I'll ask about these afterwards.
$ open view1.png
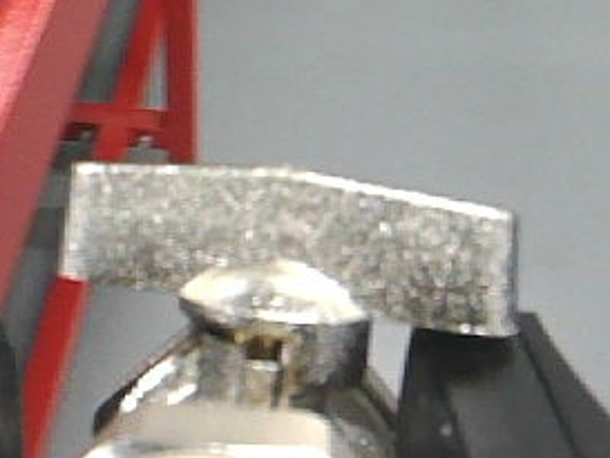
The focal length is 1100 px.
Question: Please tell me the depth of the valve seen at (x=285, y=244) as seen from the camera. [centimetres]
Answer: Maybe 12.5 cm.

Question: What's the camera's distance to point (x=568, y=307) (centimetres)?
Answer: I'd estimate 148.5 cm.

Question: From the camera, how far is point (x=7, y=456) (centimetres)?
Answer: The depth is 11.3 cm.

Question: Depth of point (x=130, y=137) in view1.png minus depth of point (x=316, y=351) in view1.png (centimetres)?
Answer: Point (x=130, y=137) in view1.png is 130.3 cm farther back.

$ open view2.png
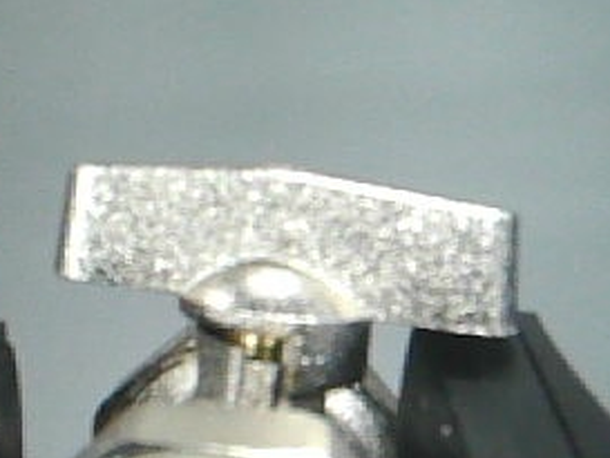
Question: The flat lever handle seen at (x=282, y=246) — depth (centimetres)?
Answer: That's 11.8 cm.

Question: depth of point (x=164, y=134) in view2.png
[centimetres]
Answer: Somewhere near 163.7 cm.

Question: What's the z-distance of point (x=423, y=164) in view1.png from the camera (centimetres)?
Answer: About 163.0 cm.

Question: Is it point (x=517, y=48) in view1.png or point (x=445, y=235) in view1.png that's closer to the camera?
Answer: It looks like point (x=445, y=235) in view1.png is nearer.

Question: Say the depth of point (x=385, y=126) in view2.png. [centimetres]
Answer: I'd say 168.7 cm.

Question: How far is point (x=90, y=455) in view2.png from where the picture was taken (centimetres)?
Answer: It's roughly 11.2 cm from the lens.

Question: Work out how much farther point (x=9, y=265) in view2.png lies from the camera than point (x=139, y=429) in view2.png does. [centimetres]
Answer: Around 135.2 cm, I think.

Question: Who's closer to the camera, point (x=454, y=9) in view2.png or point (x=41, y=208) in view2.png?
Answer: Point (x=41, y=208) in view2.png is nearer the lens.

